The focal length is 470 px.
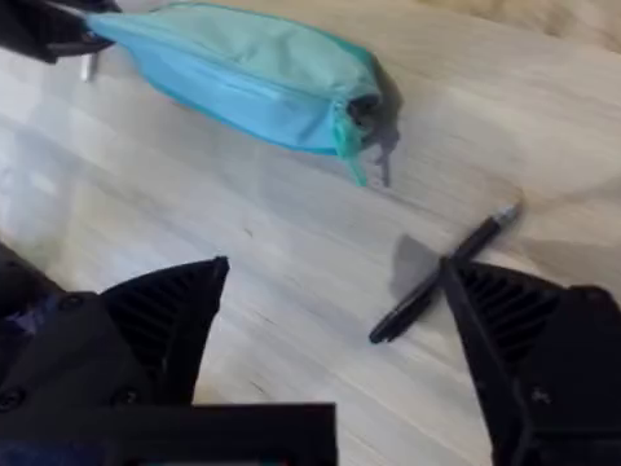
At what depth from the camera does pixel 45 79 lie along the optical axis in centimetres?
52.5

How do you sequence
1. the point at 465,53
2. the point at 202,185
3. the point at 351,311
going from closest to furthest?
the point at 465,53 < the point at 351,311 < the point at 202,185

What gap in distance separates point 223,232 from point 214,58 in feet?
0.552

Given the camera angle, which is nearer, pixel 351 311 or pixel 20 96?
pixel 351 311

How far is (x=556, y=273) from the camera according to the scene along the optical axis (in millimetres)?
297

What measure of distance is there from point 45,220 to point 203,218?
0.759 feet

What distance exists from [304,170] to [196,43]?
0.124 metres

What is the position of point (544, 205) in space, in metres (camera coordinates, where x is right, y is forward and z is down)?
(0.150, 0.298, -0.018)

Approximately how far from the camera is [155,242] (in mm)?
467

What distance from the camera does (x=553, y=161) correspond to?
29.3 centimetres

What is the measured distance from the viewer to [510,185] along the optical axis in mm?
306

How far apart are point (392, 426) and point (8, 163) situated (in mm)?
522

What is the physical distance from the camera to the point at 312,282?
0.386 m

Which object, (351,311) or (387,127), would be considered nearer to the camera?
(387,127)

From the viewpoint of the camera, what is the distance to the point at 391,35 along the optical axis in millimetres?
336

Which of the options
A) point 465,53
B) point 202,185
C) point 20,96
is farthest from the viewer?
point 20,96

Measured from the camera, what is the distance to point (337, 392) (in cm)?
38.4

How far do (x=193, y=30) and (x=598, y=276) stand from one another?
303 mm

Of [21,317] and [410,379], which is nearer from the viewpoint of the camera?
[410,379]

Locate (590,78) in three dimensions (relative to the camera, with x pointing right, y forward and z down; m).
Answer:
(0.171, 0.280, -0.094)

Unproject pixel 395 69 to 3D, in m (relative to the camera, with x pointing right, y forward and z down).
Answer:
(0.061, 0.337, -0.118)

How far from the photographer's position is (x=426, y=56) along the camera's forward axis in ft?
1.070

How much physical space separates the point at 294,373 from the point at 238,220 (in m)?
0.139
